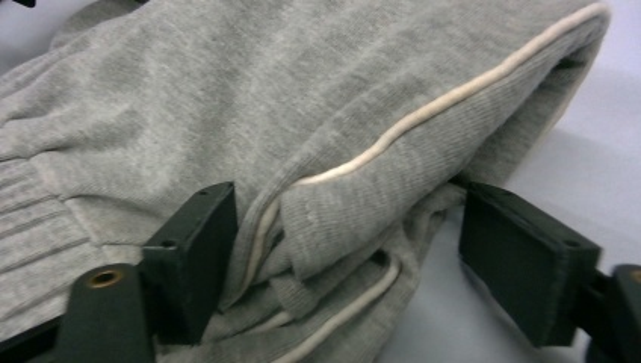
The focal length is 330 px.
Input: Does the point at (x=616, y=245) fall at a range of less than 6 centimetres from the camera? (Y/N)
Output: N
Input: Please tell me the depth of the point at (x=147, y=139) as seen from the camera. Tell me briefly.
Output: Somewhere near 11.4 centimetres.
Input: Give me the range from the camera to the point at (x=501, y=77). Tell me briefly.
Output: About 8.1 centimetres from the camera.
